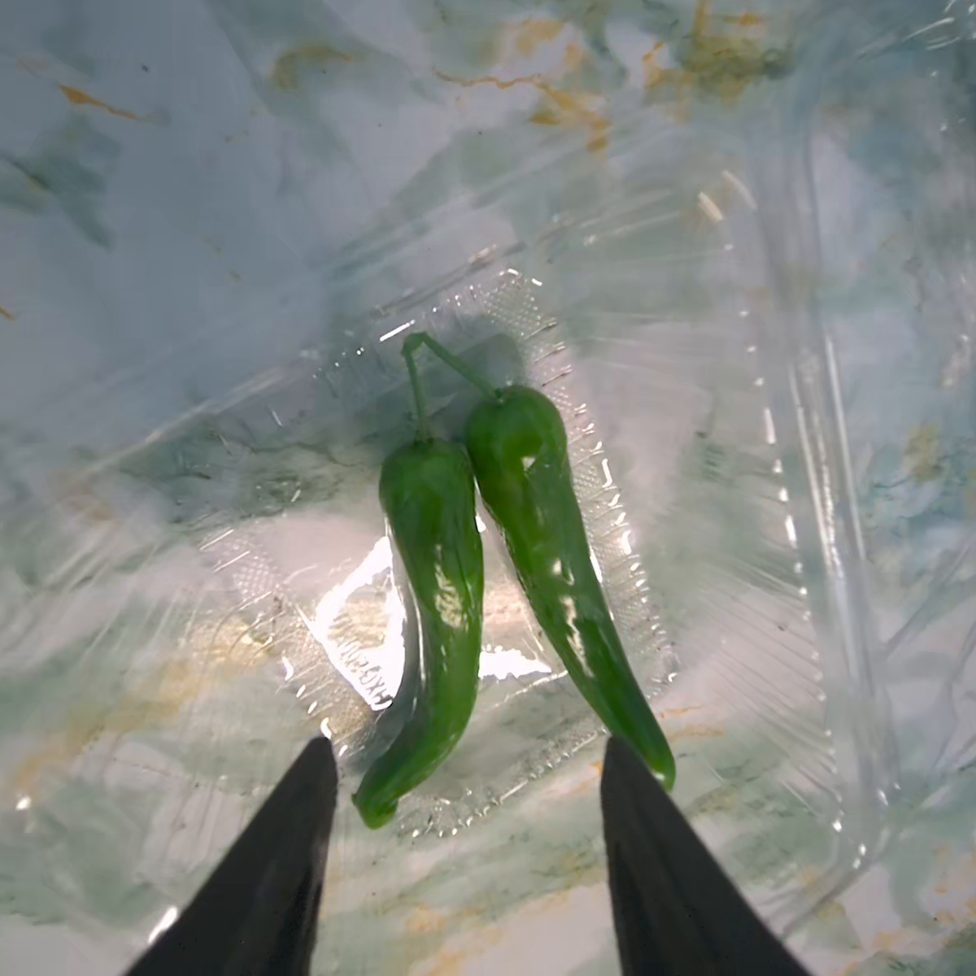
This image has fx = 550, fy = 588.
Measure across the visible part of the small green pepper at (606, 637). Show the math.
Actual size ≈ 12.1 cm
Opposite edges: (482, 379), (674, 778)
Apparent size = √((674 - 482)² + (778 - 379)²) = 443 px
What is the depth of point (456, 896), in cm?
17.9
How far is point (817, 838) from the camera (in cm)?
22.7
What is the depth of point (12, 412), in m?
0.11
